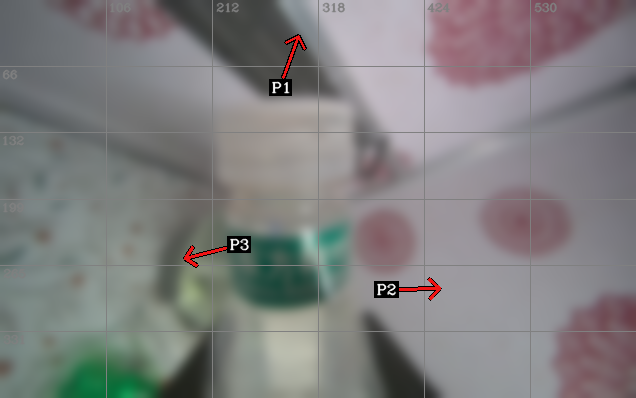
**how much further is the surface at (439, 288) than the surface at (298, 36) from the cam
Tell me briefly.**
The surface at (439, 288) is 336 mm farther back.

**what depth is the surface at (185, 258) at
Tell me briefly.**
313 mm from the camera.

